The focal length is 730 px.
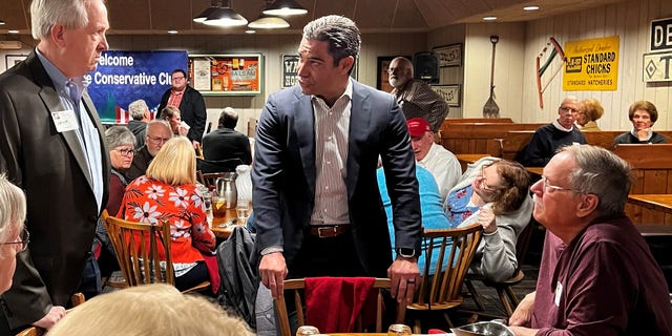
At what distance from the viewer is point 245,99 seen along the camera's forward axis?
1105 centimetres

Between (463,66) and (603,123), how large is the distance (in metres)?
2.25

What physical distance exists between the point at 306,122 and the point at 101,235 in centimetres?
196

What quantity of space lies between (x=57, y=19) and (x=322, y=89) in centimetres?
81

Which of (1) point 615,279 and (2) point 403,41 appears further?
(2) point 403,41

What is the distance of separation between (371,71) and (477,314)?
7293mm

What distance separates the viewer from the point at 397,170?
2422 millimetres

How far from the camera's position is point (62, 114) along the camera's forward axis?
77.5 inches

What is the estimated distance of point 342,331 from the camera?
2.20 m

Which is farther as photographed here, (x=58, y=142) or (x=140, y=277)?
(x=140, y=277)

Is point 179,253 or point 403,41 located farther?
point 403,41

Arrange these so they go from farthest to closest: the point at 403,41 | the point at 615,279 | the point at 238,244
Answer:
the point at 403,41
the point at 238,244
the point at 615,279

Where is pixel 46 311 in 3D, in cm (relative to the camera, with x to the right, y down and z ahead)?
(-76, 38, 191)

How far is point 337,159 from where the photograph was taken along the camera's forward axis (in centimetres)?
239

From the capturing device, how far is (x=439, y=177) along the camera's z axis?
4258mm

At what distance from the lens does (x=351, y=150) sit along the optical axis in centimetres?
237

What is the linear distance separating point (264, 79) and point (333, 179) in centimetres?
883

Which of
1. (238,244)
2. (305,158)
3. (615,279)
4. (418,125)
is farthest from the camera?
(418,125)

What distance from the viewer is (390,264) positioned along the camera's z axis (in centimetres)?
252

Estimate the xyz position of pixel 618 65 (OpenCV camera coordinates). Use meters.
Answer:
(2.89, -1.05, 7.46)

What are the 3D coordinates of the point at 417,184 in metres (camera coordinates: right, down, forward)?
(0.27, 0.05, 2.46)

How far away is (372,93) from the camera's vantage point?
7.88 feet

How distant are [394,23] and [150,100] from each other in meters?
3.76
